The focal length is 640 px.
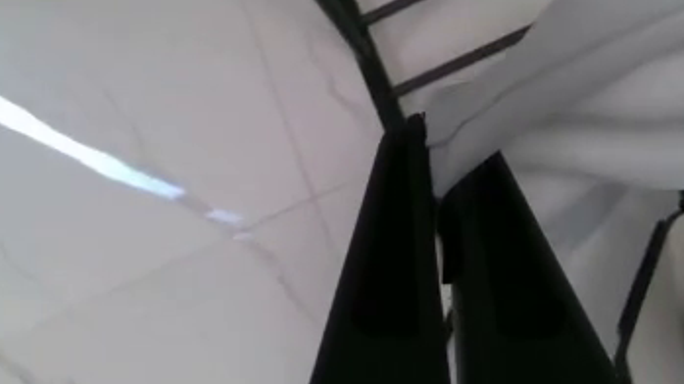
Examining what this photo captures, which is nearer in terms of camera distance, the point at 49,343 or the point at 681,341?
the point at 681,341

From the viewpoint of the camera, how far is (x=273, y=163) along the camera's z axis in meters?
1.083

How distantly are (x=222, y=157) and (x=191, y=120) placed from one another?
10.0 centimetres

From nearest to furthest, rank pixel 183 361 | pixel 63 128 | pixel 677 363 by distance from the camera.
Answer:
pixel 677 363 < pixel 183 361 < pixel 63 128

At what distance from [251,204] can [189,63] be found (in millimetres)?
305

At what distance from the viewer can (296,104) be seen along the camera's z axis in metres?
1.094

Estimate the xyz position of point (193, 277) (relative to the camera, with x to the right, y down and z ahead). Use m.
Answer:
(-0.244, 0.140, 1.077)

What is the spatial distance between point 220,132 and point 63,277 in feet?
1.228

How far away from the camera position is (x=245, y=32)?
1153mm

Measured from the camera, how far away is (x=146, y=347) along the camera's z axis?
1070 millimetres

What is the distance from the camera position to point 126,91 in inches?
47.27

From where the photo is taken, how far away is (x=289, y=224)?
105.1 cm

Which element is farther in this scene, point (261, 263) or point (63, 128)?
point (63, 128)

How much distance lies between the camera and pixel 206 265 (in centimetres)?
107.5

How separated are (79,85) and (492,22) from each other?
78.5 centimetres

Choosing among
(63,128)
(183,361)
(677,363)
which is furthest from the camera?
(63,128)

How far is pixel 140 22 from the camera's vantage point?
4.020 feet

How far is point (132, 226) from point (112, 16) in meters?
0.427

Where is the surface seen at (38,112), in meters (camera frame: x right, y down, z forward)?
(-0.584, -0.154, 1.246)

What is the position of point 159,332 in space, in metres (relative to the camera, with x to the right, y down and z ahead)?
(-0.296, 0.228, 1.071)

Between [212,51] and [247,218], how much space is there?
324 millimetres

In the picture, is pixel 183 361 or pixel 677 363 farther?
pixel 183 361

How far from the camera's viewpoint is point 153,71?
1191 millimetres
